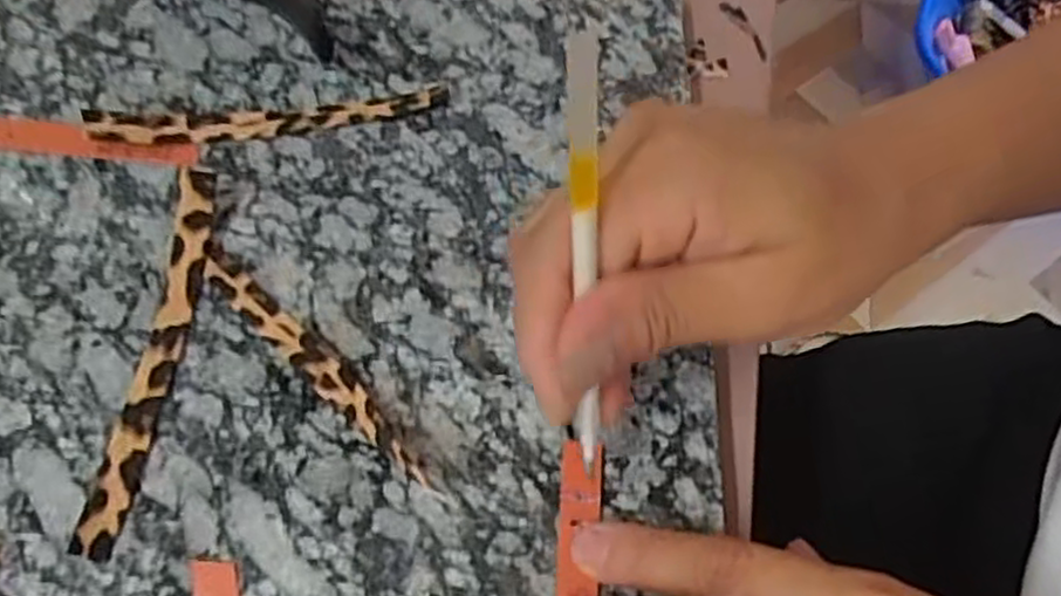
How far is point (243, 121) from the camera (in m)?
0.305
